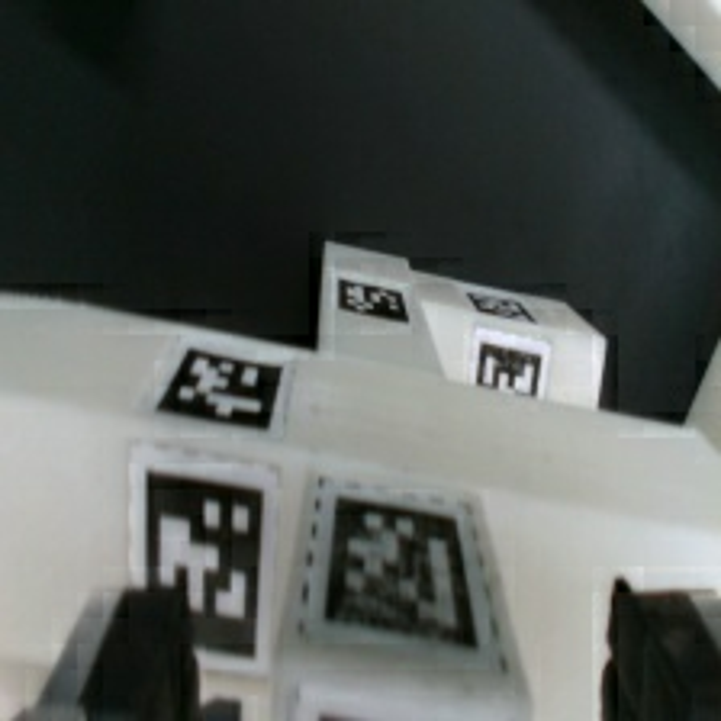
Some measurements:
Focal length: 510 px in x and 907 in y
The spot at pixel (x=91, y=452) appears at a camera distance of 9 centimetres.
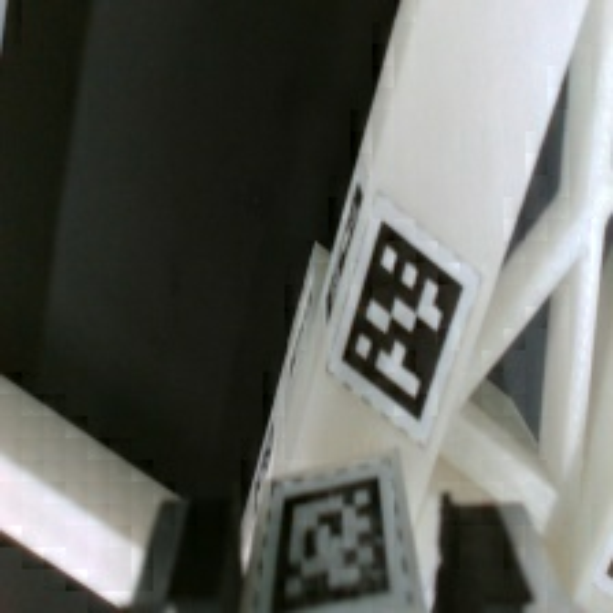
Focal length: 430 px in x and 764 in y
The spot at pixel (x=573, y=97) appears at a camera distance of 10 centimetres.
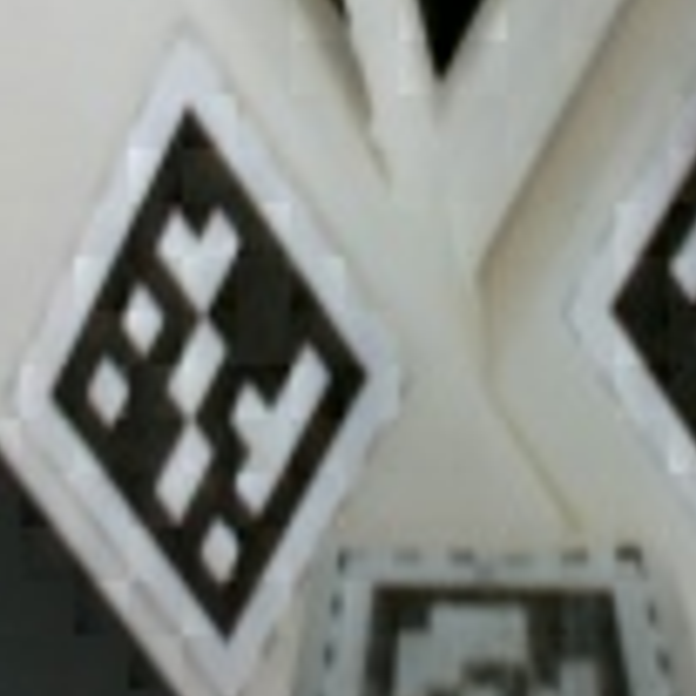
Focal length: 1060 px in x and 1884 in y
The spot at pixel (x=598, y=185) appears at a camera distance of 9 centimetres.
